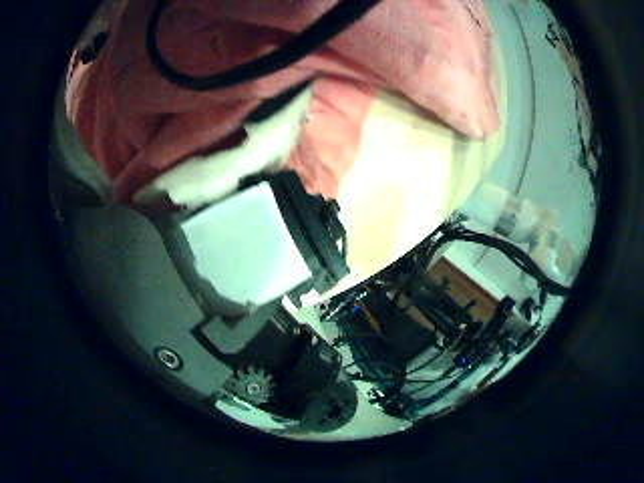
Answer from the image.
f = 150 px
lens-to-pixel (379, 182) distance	9.3 centimeters
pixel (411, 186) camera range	11.0 centimeters
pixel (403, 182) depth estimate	10.4 centimeters
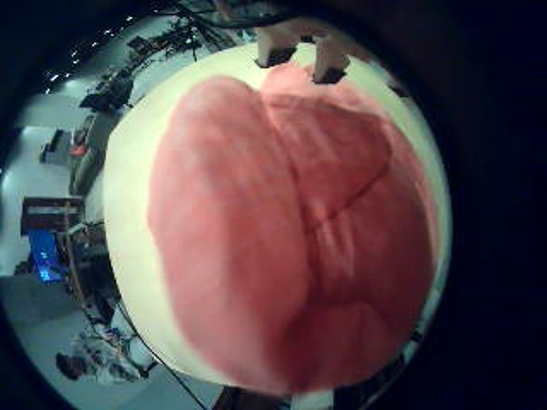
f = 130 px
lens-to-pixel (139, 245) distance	20.2 centimeters
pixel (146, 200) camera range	19.1 centimeters
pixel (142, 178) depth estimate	19.5 centimeters
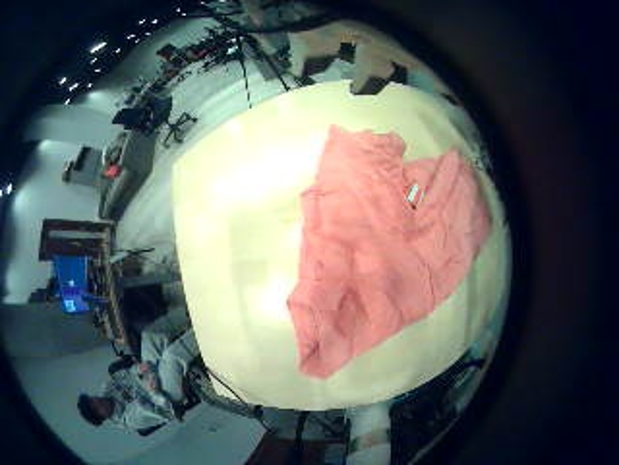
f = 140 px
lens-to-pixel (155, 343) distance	87.4 centimeters
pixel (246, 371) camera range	28.6 centimeters
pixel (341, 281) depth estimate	15.2 centimeters
